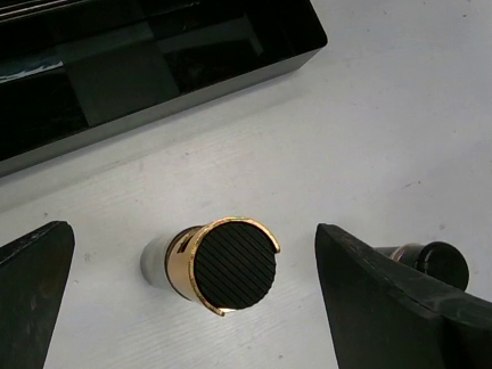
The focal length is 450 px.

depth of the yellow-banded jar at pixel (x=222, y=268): That's 19.0 centimeters.
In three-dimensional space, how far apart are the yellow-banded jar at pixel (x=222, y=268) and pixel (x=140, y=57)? About 23.8 centimeters.
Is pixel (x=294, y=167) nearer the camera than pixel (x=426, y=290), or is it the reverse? Pretty sure it's pixel (x=426, y=290).
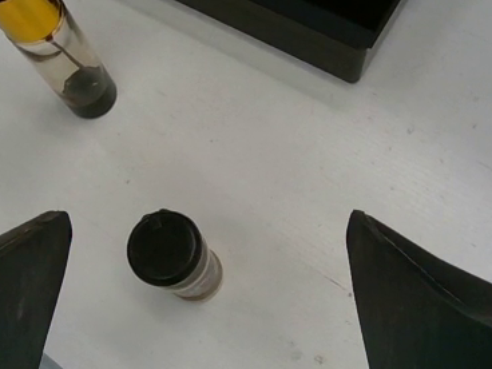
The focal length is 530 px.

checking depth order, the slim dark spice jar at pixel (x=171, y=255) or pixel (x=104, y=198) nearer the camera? the slim dark spice jar at pixel (x=171, y=255)
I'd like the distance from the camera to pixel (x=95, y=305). Somewhere near 37.7 centimeters.
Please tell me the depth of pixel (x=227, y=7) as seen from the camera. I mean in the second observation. I'd say 40.8 centimeters.
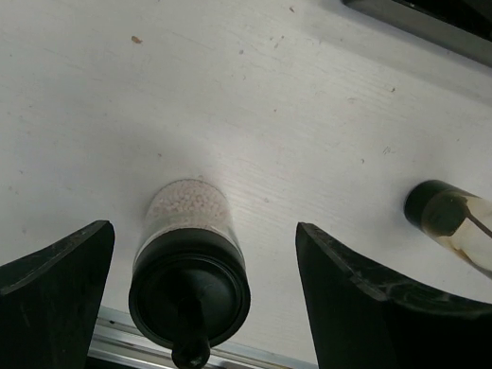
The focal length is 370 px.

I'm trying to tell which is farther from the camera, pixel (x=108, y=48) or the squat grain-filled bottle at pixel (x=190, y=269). Pixel (x=108, y=48) is farther.
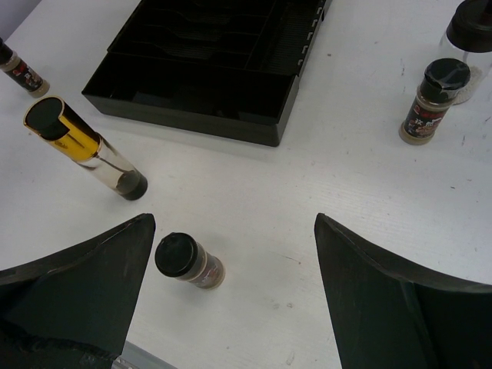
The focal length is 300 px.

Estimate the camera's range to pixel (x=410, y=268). About 8.4 centimeters.
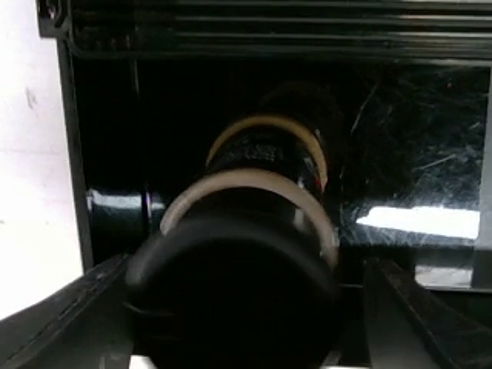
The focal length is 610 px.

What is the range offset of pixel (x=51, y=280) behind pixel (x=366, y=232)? By about 3.3 centimeters.
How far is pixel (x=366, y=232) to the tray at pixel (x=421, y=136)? Close to 3.9 centimeters.
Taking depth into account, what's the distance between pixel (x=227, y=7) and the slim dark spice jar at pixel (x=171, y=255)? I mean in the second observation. approx 22.2 centimeters
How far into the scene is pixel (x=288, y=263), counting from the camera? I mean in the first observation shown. 38.6 centimeters, roughly.
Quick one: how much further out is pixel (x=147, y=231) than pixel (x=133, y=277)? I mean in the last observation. About 9.8 centimeters.
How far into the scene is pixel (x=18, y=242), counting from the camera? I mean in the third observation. Somewhere near 27.3 centimeters.
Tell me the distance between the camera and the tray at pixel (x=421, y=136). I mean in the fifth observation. It's 20.0 centimeters away.
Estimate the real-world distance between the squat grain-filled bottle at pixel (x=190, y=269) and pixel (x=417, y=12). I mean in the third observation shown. I'd say 19.0 centimeters.
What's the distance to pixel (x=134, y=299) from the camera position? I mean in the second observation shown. Close to 37.6 centimeters.
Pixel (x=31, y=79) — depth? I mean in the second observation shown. 43.9 centimeters from the camera.
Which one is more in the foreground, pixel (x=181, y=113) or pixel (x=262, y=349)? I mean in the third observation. I'd say pixel (x=181, y=113).
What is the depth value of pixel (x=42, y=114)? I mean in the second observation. I'd say 42.8 centimeters.
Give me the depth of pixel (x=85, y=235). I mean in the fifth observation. Maybe 18.0 centimeters.
